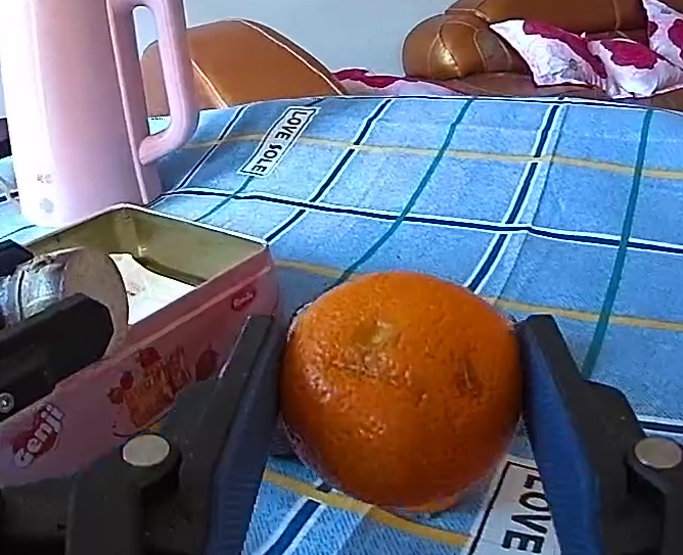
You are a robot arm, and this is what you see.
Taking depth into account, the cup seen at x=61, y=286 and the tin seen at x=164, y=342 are 11.9cm apart.
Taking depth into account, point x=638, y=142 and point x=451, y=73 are 208.9cm apart.
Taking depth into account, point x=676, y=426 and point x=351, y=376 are 18.7cm apart.
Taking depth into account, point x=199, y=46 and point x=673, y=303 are 128.9cm apart.
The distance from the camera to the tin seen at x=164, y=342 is 27.3cm.
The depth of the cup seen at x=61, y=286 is 15.7cm.
